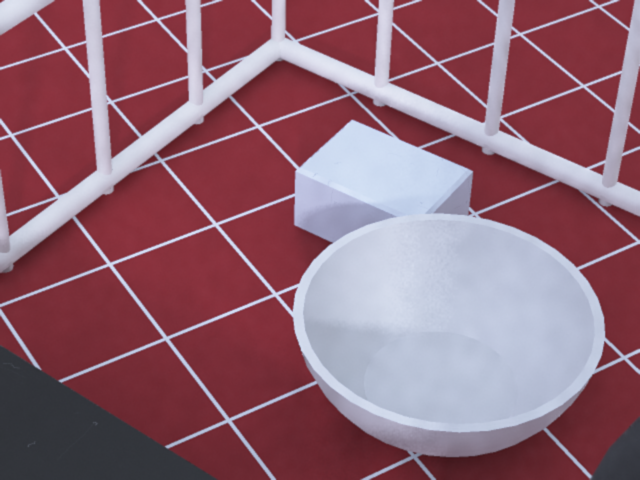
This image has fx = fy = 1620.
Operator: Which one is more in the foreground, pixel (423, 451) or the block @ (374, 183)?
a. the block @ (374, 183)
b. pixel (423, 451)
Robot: b.
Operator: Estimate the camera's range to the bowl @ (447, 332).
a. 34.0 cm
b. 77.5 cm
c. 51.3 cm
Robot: c.
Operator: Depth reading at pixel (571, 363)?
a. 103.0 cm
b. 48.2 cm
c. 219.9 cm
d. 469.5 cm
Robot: b.
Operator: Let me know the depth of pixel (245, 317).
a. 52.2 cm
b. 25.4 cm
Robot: a.
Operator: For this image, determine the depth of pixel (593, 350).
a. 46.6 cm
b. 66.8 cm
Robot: a.
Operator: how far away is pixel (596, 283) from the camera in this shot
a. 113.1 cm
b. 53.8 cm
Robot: b.
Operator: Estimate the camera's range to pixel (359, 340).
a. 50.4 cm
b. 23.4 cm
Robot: a.
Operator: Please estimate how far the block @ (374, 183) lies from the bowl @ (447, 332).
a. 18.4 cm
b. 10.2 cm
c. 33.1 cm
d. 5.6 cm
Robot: d.
